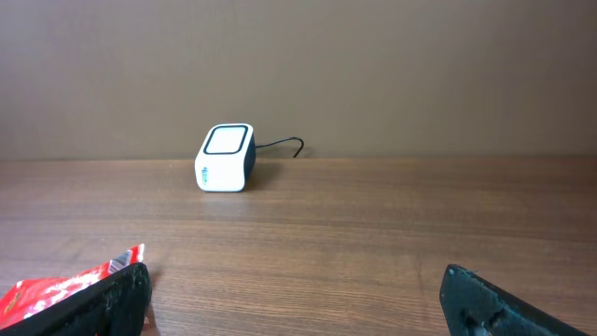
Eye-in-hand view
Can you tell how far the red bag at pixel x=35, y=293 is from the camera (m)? ~0.304 m
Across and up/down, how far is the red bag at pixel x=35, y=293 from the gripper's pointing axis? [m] 0.264 m to the left, then 0.171 m down
